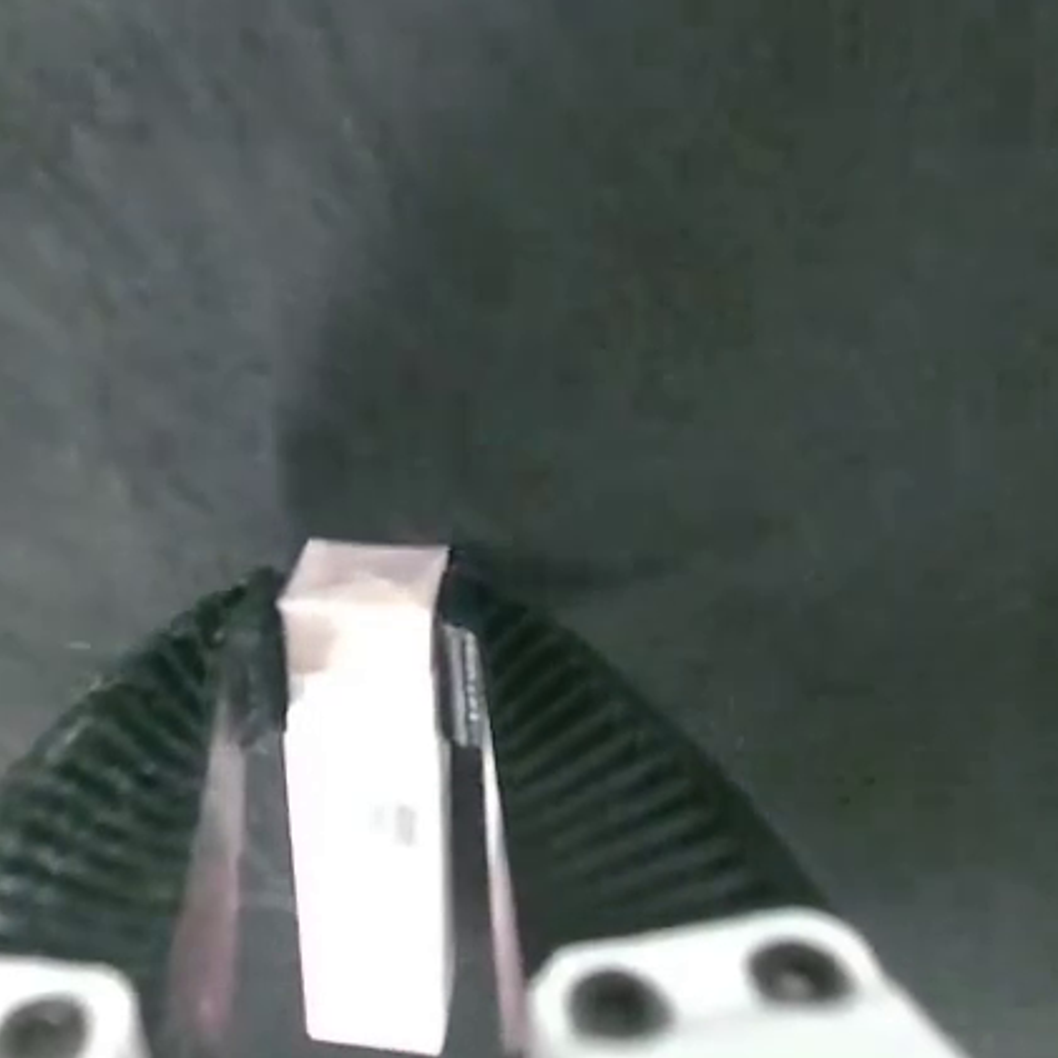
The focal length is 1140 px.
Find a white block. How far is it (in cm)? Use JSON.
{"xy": [363, 823], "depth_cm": 12.7}
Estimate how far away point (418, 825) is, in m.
0.13
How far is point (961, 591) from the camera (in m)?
0.12
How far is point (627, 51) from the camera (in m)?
0.10
